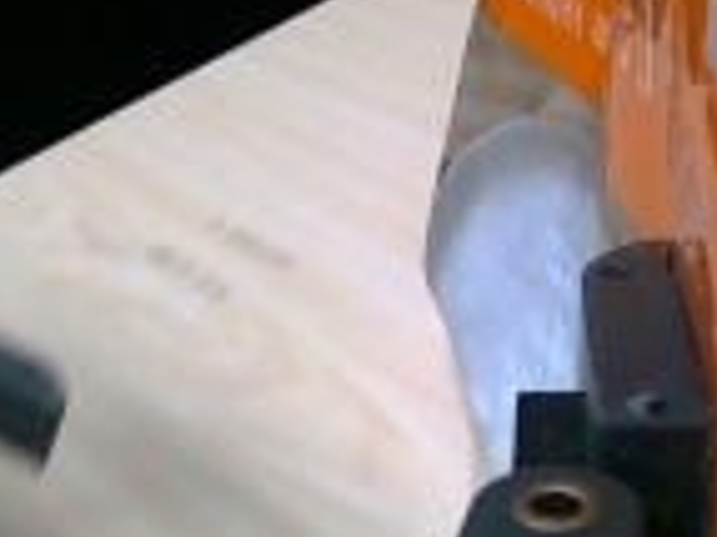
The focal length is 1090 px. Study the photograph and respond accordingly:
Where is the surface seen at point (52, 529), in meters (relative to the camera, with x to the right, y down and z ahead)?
(-0.087, 0.076, 0.342)

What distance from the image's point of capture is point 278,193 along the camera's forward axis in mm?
453

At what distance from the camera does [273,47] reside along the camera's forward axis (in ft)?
1.83

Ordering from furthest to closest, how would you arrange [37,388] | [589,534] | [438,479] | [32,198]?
[32,198] > [438,479] > [37,388] > [589,534]

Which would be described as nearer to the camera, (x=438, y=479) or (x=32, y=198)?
(x=438, y=479)

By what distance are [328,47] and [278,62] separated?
25 mm

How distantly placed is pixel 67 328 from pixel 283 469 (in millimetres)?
119

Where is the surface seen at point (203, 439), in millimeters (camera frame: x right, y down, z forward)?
(-46, 53, 355)

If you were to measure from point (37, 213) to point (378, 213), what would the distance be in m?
0.15

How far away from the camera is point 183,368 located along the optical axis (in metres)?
0.38

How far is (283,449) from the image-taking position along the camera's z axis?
34.2 cm

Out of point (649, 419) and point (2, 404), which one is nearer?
point (649, 419)

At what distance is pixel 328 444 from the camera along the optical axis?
1.111ft

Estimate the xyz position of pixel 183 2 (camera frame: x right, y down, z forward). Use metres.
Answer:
(-0.114, -0.178, 0.761)

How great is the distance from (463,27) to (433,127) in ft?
0.29

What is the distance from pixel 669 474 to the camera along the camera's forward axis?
7.5cm

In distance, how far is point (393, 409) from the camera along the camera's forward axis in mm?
344

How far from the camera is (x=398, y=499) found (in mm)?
316

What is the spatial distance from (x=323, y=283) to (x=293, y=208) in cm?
5.2

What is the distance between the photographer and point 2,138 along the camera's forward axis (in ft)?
2.36

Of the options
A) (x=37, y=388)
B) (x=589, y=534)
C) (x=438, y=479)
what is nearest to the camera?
(x=589, y=534)

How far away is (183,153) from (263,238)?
3.38 inches

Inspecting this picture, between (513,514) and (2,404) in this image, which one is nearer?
(513,514)
